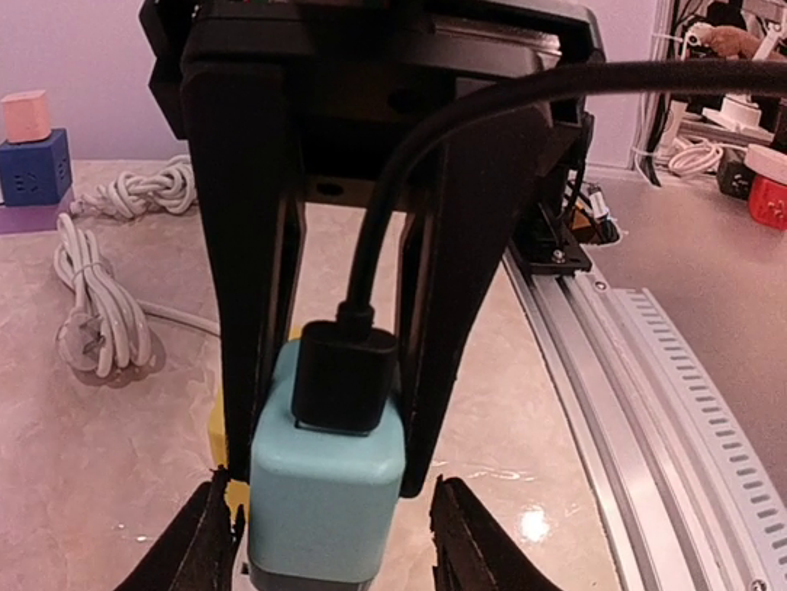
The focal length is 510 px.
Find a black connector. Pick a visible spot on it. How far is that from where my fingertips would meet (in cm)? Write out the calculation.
Where the fingertips would meet: at (330, 501), depth ≈ 9.4 cm
Black connector: at (346, 371), depth ≈ 7.6 cm
Ahead = object depth − fingertip depth = 7.6 − 9.4 = -1.8 cm
Right of the fingertips ≈ 0.2 cm
Down from the fingertips ≈ -3.2 cm
Distance = √(ahead² + right² + down²) = √((-1.8)² + 0.2² + (-3.2)²) = 3.7 cm
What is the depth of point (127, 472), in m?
0.23
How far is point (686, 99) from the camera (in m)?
0.75
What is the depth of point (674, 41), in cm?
55.3
